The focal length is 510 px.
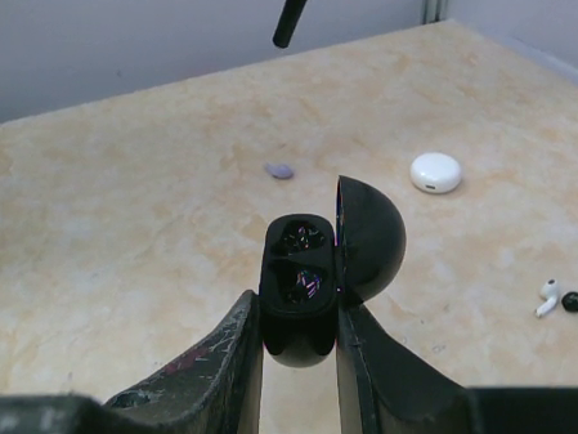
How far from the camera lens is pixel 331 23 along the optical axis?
803 mm

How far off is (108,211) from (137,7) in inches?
13.08

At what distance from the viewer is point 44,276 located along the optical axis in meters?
0.430

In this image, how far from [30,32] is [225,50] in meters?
0.255

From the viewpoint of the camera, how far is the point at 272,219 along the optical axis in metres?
0.465

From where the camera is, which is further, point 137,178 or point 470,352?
point 137,178

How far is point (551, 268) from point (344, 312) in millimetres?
339

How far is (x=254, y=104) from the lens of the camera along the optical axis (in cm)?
62.9

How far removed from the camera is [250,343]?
0.108 meters

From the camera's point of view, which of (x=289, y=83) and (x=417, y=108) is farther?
(x=289, y=83)

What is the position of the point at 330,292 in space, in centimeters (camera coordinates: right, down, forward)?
(1.0, 1.9, 12.6)

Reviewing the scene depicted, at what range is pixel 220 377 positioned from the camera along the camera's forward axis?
8.4 cm

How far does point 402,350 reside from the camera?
0.096 meters

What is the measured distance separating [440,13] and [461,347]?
0.670 m

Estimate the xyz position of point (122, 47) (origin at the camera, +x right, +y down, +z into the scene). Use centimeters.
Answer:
(-22.4, -23.0, 70.3)

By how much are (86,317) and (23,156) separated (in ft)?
0.875

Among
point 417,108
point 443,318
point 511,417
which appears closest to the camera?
point 511,417

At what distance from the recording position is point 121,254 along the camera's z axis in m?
0.443

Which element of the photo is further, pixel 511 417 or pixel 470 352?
pixel 470 352

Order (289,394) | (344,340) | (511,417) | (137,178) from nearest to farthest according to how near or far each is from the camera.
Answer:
(511,417), (344,340), (289,394), (137,178)

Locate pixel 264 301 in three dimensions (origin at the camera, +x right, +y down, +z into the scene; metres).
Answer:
(-0.006, 0.022, 0.128)

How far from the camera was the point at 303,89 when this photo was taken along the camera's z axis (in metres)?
0.651

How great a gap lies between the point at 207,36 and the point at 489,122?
16.31 inches
